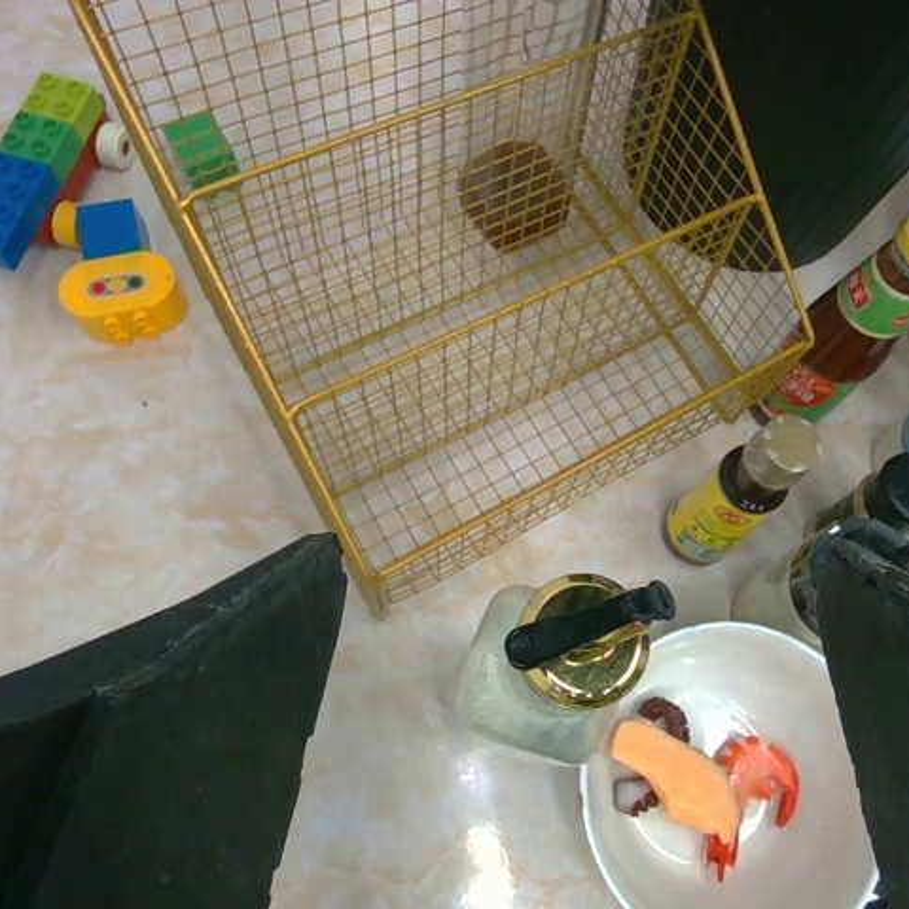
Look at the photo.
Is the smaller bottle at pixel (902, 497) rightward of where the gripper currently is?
Yes
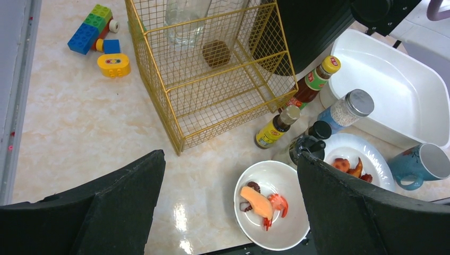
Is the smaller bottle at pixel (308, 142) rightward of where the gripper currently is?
Yes
